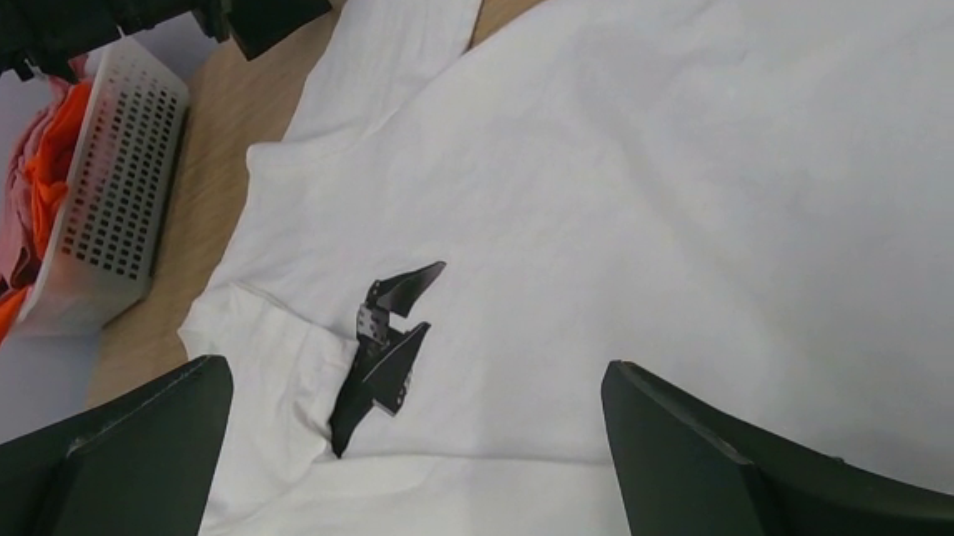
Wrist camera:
<question>How far does the cloth near x=681, y=175 lie from the point of view of this shot?</question>
<answer>Somewhere near 23.4 centimeters.</answer>
<question>From the wrist camera, does the cloth near x=681, y=175 show up left or right of the gripper?</question>
<answer>My answer: right.</answer>
